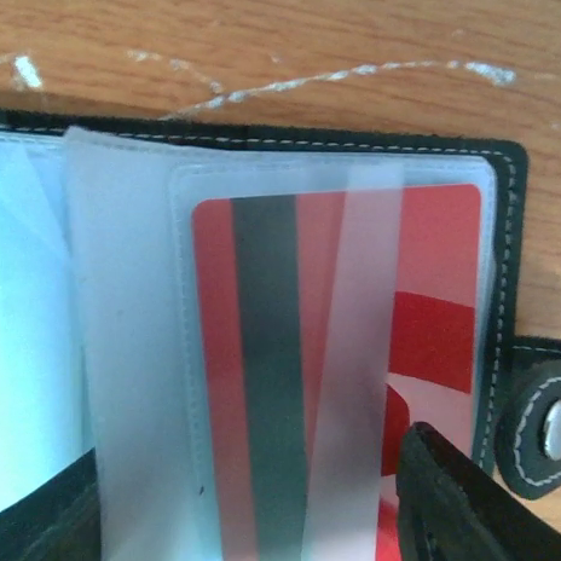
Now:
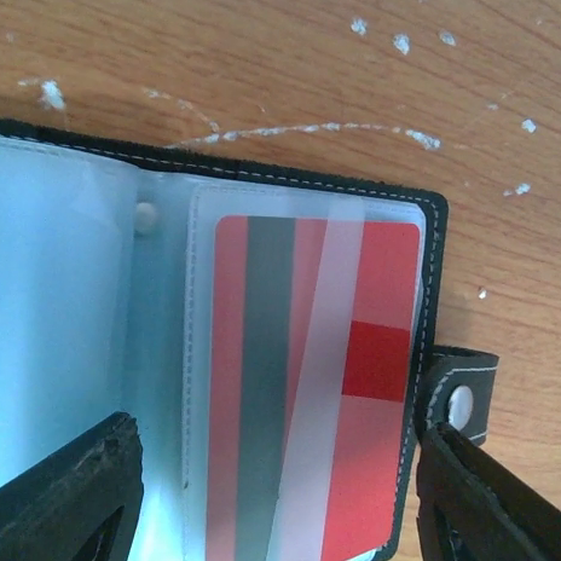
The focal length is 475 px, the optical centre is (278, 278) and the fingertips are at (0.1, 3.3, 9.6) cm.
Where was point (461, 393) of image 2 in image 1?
[560, 410]
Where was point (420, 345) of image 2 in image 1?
[495, 337]
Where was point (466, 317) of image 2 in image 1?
[558, 298]
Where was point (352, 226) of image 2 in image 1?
[383, 197]
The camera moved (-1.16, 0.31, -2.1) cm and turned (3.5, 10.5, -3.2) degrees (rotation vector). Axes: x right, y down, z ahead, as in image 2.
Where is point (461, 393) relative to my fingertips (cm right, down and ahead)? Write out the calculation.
Match in image 1: (560, 410)
Lens distortion: small
Without the rotation = (560, 410) rotated by (-3.5, -10.5, 3.2) degrees = (449, 442)
Disparity in y = 442 - 393 = 49 px
Pixels from centre = 442 - 278 = 164 px
Depth = (focal length · move down - pixels from centre · move ahead) / disparity = (475 · 0.31 - 164 · (-2.1)) / 49 = (147.25 - (-344.4)) / 49 = 491.65 / 49 = 10.0 cm
Right of the camera = (x - centre x) · depth / focal length = (461 - 278) · 10.0 / 475 = 3.9 cm
Down from the camera = (y - centre y) · depth / focal length = (393 - 278) · 10.0 / 475 = 2.4 cm
From the fingertips = (right, down, depth) - fingertips = (3.9, 2.4, 10.0) - (0.1, 3.3, 9.6) = (3.8, -0.9, 0.4) cm
Would the fingertips close on that exact spot? maybe
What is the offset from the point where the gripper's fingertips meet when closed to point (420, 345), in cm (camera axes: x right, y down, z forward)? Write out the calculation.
Match in image 1: (495, 337)
Lens distortion: small
Without the rotation = (495, 337) rotated by (-3.5, -10.5, 3.2) degrees = (394, 371)
Disparity in x = 394 - 420 = -26 px
Pixels from centre = 394 - 278 = 116 px
Depth = (focal length · move right - pixels from centre · move ahead) / disparity = (475 · (-1.16) - 116 · (-2.1)) / (-26) = (-551 - (-243.6)) / (-26) = -307.4 / (-26) = 11.8 cm
Right of the camera = (x - centre x) · depth / focal length = (420 - 278) · 11.8 / 475 = 3.5 cm
Down from the camera = (y - centre y) · depth / focal length = (345 - 278) · 11.8 / 475 = 1.7 cm
From the fingertips = (right, down, depth) - fingertips = (3.5, 1.7, 11.8) - (0.1, 3.3, 9.6) = (3.4, -1.6, 2.2) cm
Would the fingertips close on that exact spot? no
